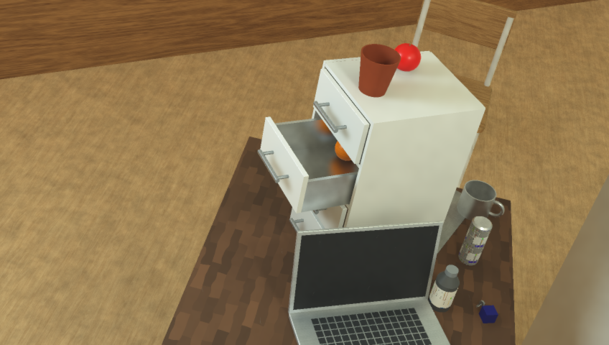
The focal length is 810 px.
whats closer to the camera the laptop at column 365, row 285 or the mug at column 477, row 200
laptop
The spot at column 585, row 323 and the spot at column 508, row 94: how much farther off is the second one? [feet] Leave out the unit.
8
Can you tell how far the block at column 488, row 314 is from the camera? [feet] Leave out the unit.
6
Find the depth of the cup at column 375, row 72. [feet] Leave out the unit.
6
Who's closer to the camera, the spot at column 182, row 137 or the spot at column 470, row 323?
spot at column 470, row 323
